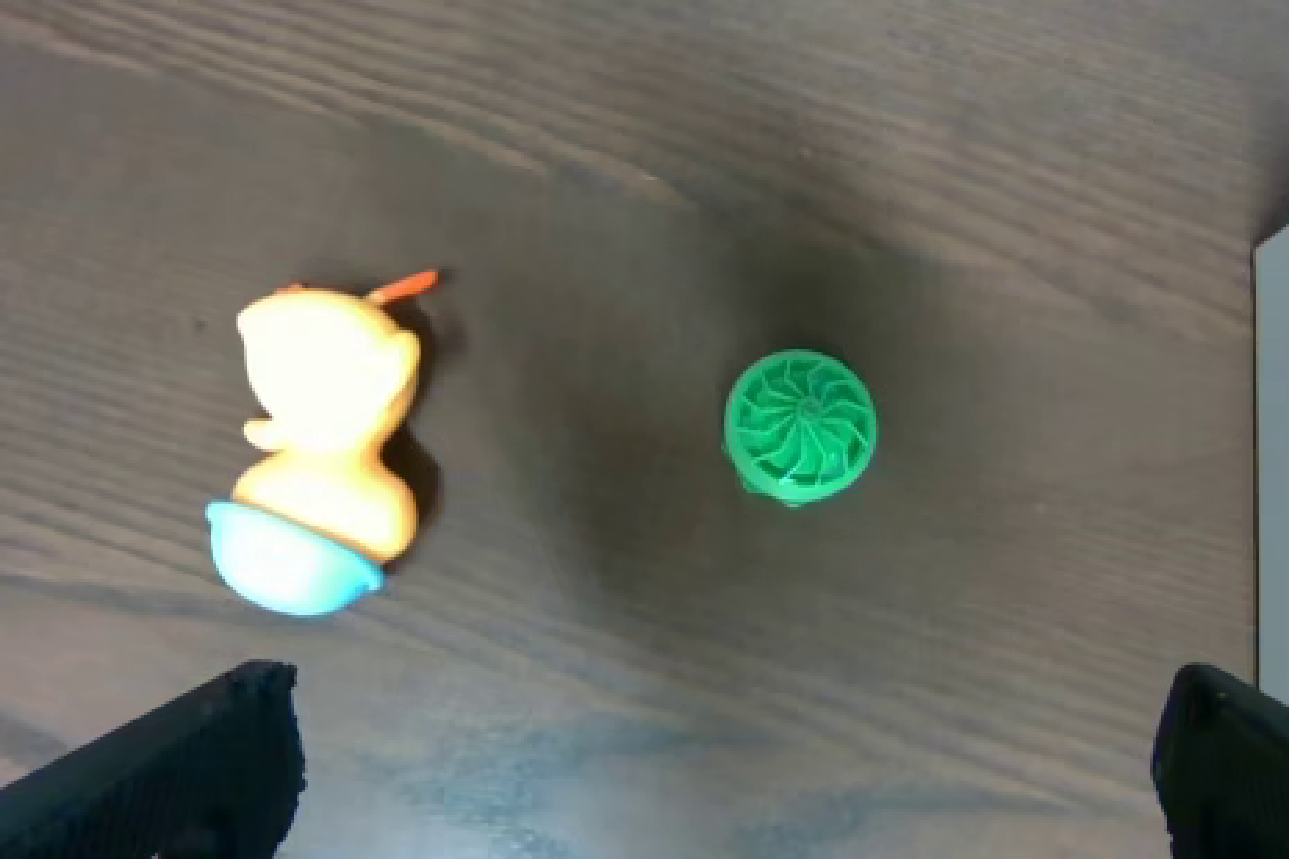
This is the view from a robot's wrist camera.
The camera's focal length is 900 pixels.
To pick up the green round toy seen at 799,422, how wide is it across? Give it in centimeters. 5.0 cm
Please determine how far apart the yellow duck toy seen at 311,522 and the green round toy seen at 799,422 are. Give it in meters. 0.153 m
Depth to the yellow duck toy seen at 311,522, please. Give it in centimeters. 26.1 cm
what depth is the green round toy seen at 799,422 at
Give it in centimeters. 29.9 cm
